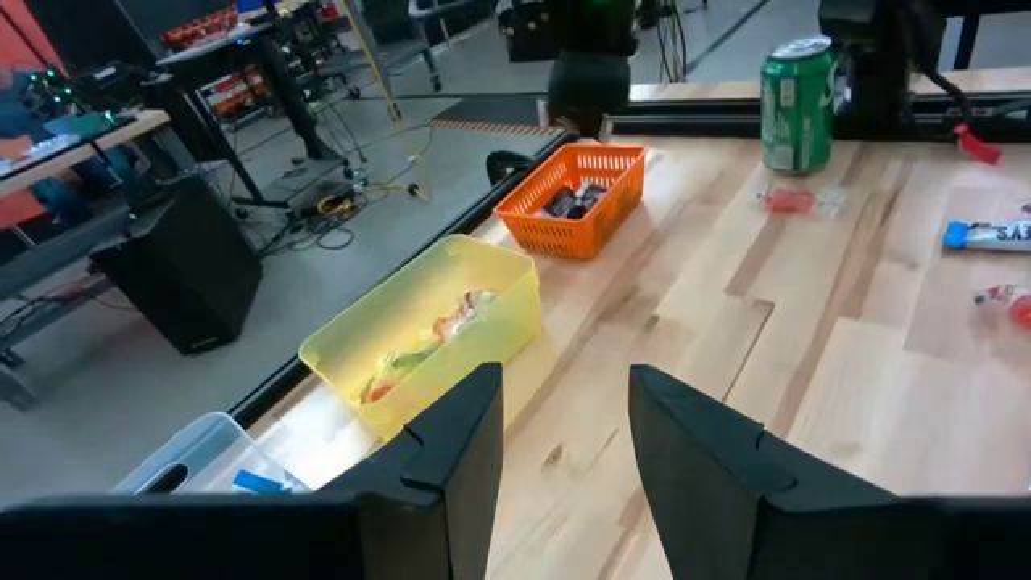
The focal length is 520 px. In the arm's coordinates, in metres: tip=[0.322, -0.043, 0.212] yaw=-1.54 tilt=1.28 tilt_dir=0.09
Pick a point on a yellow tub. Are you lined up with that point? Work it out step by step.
Yellow tub: pixel (463, 265)
Going straight down, the gripper lands: below the image
Offset right in the image ≈ -0.109 m
Offset up in the image ≈ 0.355 m
Image right, in the arm's axes = (cos(yaw), sin(yaw)) = (cos(-1.54), sin(-1.54)) = (0.031, -1.000)
Image up, in the arm's axes = (-sin(yaw), cos(yaw)) = (1.000, 0.031)
Move = offset right · image right + offset up · image up = -0.109 · (0.031, -1.000) + 0.355 · (1.000, 0.031) = (0.352, 0.120) m
New position = tip + move = (0.322, -0.043) + (0.352, 0.120) = (0.674, 0.077) m
Distance to move = √(0.352² + 0.120²) = 0.372 m
Lined up (within 0.02 m)? 0.372 ≥ 0.02, so no
